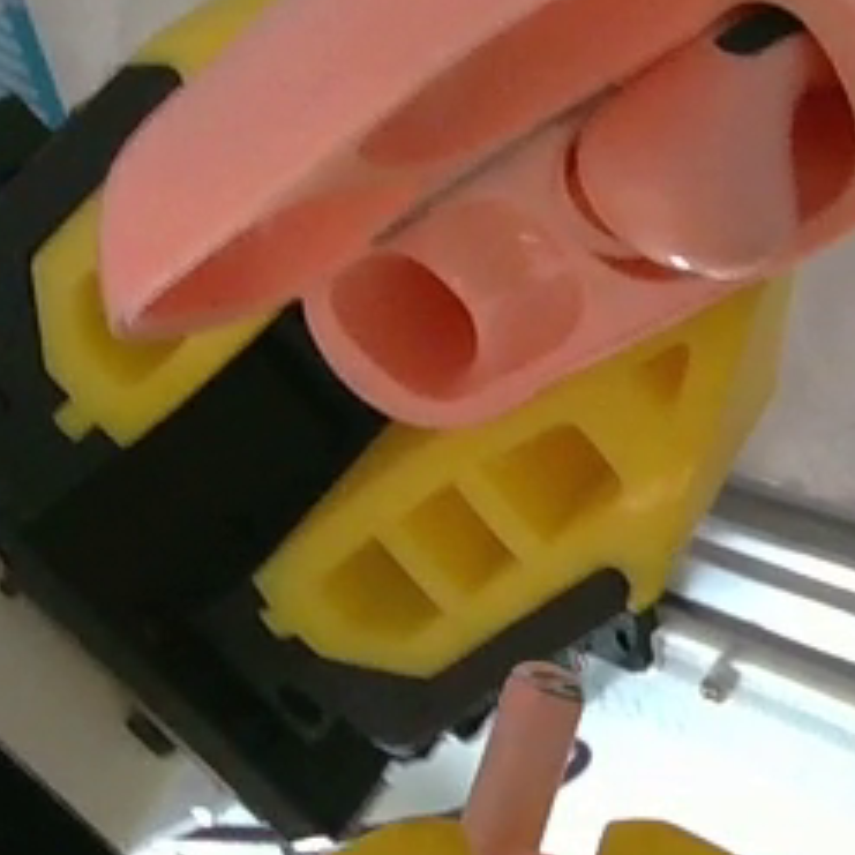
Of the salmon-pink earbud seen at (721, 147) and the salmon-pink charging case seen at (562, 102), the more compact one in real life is the salmon-pink earbud.
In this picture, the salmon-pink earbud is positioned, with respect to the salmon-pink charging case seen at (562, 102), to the right.
